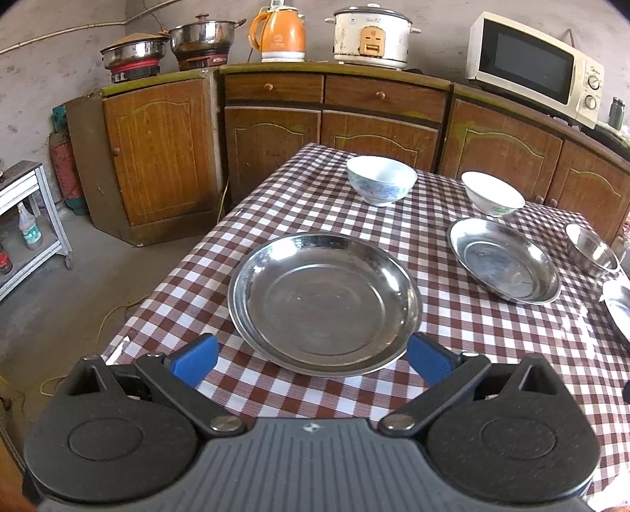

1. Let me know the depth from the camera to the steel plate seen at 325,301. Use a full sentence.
The camera sees the steel plate seen at 325,301 at a depth of 339 mm.
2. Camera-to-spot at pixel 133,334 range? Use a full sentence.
The spot at pixel 133,334 lies at roughly 265 mm from the camera.
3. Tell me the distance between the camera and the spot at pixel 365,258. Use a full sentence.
The spot at pixel 365,258 appears at a camera distance of 378 mm.
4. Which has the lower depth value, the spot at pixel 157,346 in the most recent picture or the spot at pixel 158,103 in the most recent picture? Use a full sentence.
Between the spot at pixel 157,346 in the most recent picture and the spot at pixel 158,103 in the most recent picture, the lens is nearest to the spot at pixel 157,346 in the most recent picture.
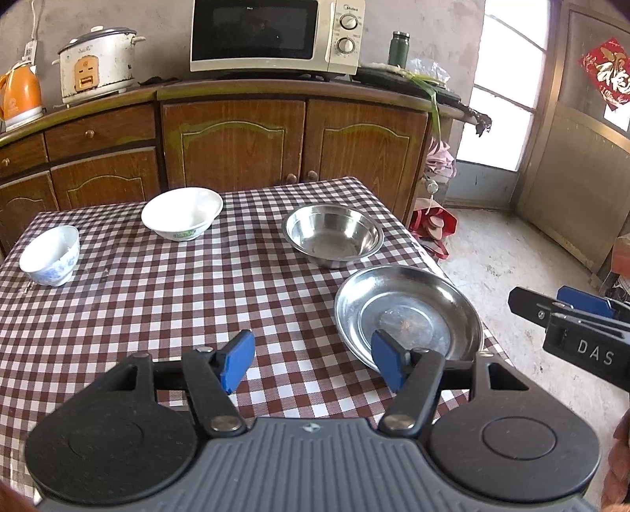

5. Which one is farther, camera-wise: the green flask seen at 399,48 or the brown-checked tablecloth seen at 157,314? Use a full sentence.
As for the green flask seen at 399,48 and the brown-checked tablecloth seen at 157,314, the farther away is the green flask.
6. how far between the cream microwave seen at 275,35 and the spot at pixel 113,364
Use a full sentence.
The direct distance between the cream microwave seen at 275,35 and the spot at pixel 113,364 works out to 797 mm.
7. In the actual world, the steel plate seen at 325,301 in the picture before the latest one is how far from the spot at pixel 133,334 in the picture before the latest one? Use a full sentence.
The vector from the steel plate seen at 325,301 in the picture before the latest one to the spot at pixel 133,334 in the picture before the latest one has a length of 221 mm.
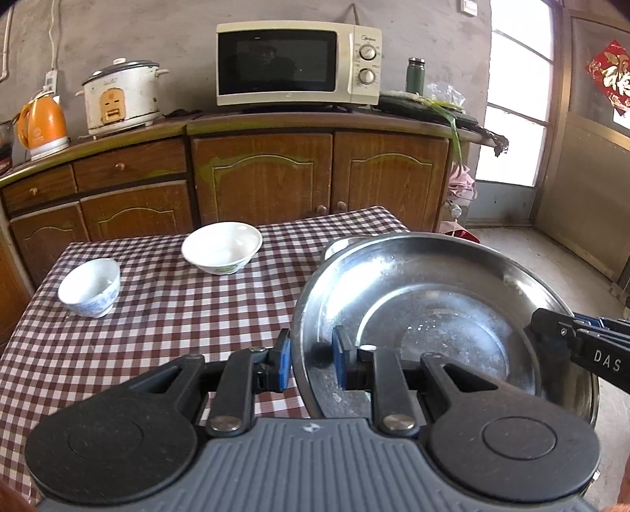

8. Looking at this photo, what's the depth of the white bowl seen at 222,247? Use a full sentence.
The camera is separated from the white bowl seen at 222,247 by 569 mm.
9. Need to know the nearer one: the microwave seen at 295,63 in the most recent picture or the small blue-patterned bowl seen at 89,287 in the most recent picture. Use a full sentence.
Comparing the microwave seen at 295,63 in the most recent picture with the small blue-patterned bowl seen at 89,287 in the most recent picture, the nearer to the camera is the small blue-patterned bowl.
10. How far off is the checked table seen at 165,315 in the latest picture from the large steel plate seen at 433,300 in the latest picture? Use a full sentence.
The segment joining the large steel plate seen at 433,300 in the latest picture and the checked table seen at 165,315 in the latest picture has a length of 405 mm.
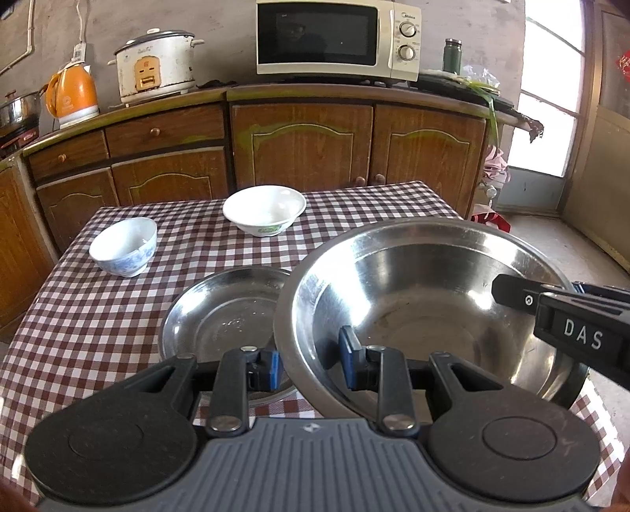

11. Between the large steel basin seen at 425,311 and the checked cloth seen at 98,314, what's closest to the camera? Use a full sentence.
Of the large steel basin seen at 425,311 and the checked cloth seen at 98,314, the shallower in depth is the large steel basin.
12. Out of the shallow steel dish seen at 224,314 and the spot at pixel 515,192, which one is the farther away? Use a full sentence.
Of the shallow steel dish seen at 224,314 and the spot at pixel 515,192, the more remote from the camera is the spot at pixel 515,192.
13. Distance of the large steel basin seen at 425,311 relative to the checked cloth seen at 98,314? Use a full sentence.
distance from the checked cloth seen at 98,314 to the large steel basin seen at 425,311 is roughly 445 mm
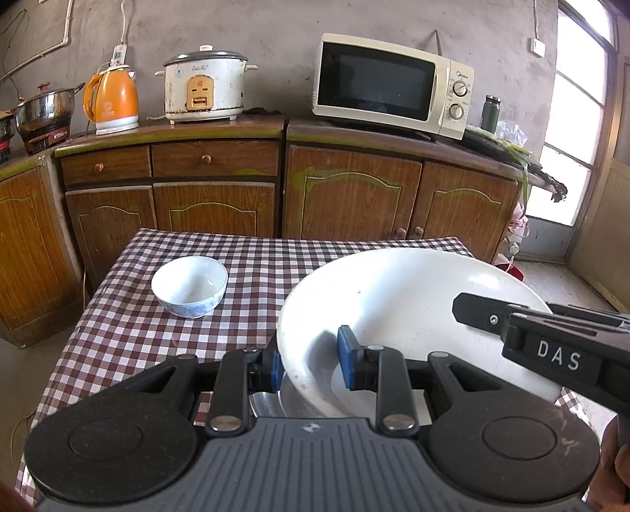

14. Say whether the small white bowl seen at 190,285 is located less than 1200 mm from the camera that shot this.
yes
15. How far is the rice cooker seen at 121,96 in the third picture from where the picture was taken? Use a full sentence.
Looking through the camera, the rice cooker seen at 121,96 in the third picture is about 619 mm away.
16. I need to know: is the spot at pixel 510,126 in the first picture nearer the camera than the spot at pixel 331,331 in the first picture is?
no
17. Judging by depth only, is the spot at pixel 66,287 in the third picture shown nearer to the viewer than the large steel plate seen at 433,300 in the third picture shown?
no
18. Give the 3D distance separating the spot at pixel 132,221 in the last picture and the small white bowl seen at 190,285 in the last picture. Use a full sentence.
Taking depth into account, the spot at pixel 132,221 in the last picture and the small white bowl seen at 190,285 in the last picture are 485 mm apart.
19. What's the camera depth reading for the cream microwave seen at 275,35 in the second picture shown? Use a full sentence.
The depth at the cream microwave seen at 275,35 in the second picture shown is 585 mm.
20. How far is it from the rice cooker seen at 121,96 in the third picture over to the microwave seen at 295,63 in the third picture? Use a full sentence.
The actual distance between the rice cooker seen at 121,96 in the third picture and the microwave seen at 295,63 in the third picture is close to 527 mm.
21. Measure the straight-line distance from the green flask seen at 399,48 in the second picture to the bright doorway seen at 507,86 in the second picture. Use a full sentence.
Taking depth into account, the green flask seen at 399,48 in the second picture and the bright doorway seen at 507,86 in the second picture are 1198 mm apart.
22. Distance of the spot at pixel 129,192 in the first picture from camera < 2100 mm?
yes
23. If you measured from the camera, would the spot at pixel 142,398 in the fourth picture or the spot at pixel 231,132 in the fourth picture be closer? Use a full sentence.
Out of the spot at pixel 142,398 in the fourth picture and the spot at pixel 231,132 in the fourth picture, closest to the camera is the spot at pixel 142,398 in the fourth picture.
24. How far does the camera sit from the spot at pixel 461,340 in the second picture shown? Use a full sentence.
The z-distance from the camera to the spot at pixel 461,340 in the second picture shown is 360 mm.
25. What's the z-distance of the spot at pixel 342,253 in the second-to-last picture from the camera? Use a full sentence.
The camera sees the spot at pixel 342,253 in the second-to-last picture at a depth of 179 mm.
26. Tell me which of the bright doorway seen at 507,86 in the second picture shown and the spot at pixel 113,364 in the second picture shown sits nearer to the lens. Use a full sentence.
Measured from the camera, the closer of the bright doorway seen at 507,86 in the second picture shown and the spot at pixel 113,364 in the second picture shown is the spot at pixel 113,364 in the second picture shown.
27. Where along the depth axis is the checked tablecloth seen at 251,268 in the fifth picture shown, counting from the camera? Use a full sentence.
Along the camera's viewing axis, the checked tablecloth seen at 251,268 in the fifth picture shown is 590 mm out.
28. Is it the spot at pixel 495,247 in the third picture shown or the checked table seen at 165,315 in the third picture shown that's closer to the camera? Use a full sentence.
Between the spot at pixel 495,247 in the third picture shown and the checked table seen at 165,315 in the third picture shown, the one that comes first in depth is the checked table seen at 165,315 in the third picture shown.
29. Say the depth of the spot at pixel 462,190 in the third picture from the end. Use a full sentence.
Relative to the camera, the spot at pixel 462,190 in the third picture from the end sits at a depth of 1023 mm.
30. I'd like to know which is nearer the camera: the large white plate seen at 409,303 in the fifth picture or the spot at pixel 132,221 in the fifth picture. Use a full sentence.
Of the large white plate seen at 409,303 in the fifth picture and the spot at pixel 132,221 in the fifth picture, the camera is closer to the large white plate seen at 409,303 in the fifth picture.
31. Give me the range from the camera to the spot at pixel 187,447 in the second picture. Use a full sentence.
From where the picture was taken, the spot at pixel 187,447 in the second picture is about 49 mm away.
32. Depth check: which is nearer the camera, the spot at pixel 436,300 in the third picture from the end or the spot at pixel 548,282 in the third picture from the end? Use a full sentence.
Of the spot at pixel 436,300 in the third picture from the end and the spot at pixel 548,282 in the third picture from the end, nearest the camera position is the spot at pixel 436,300 in the third picture from the end.
